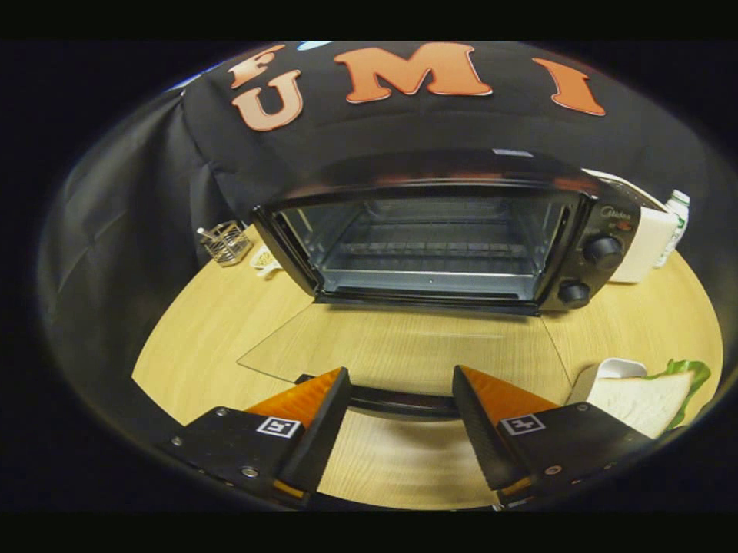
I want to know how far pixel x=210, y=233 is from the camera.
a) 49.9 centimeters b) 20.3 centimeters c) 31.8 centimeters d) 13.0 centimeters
a

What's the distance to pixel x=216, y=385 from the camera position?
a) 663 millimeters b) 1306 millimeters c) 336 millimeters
c

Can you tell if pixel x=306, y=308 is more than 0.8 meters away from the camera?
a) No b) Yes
a

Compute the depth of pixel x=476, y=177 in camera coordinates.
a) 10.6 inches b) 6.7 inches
b

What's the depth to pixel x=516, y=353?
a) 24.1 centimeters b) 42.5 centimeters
a

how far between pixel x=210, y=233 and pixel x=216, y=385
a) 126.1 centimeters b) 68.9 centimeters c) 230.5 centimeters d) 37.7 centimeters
d

